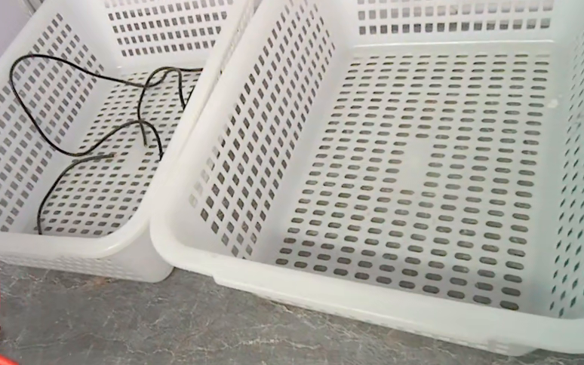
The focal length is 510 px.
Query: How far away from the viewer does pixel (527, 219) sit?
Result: 14.8 inches
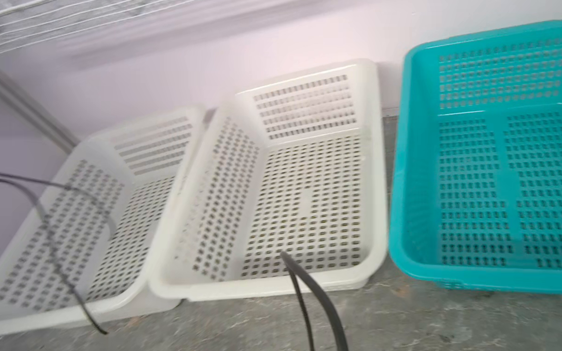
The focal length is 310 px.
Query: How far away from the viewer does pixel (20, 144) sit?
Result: 33.3 inches
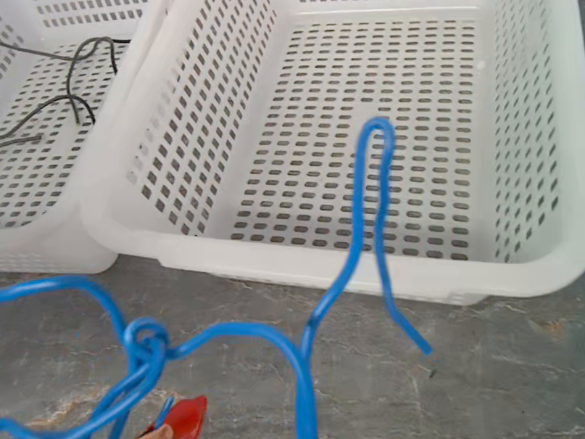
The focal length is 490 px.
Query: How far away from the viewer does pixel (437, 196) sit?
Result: 13.5 inches
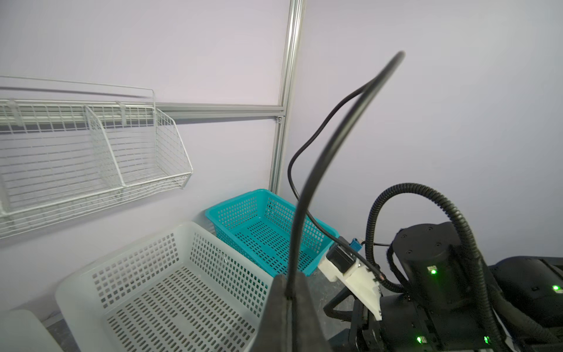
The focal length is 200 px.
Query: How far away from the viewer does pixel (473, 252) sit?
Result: 6.8 inches
